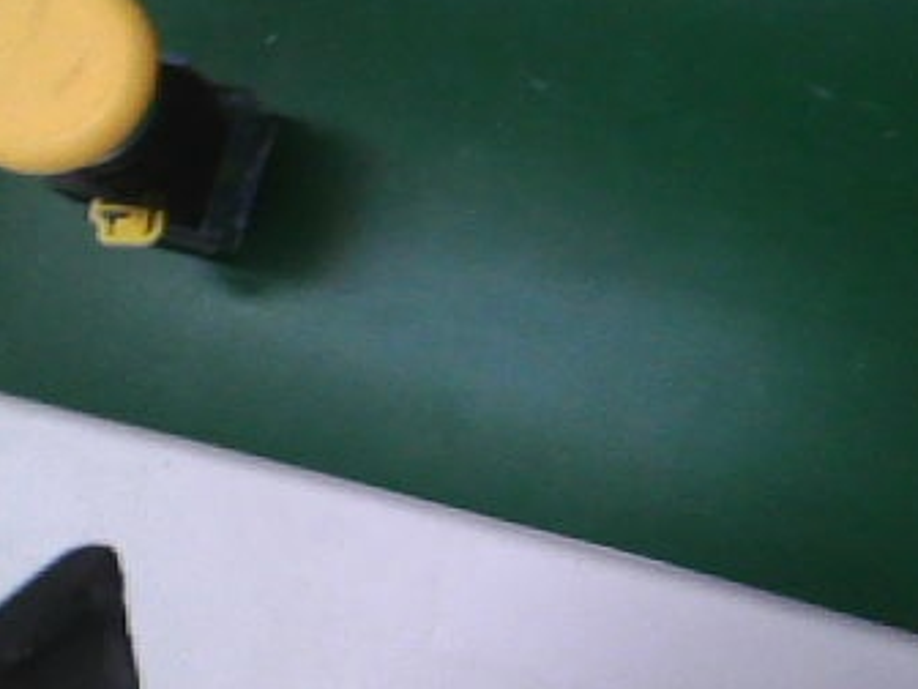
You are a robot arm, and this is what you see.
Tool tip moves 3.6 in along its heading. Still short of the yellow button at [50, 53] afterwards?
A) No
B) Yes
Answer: B) Yes
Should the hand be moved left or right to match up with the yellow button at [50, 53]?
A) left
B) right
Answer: A) left
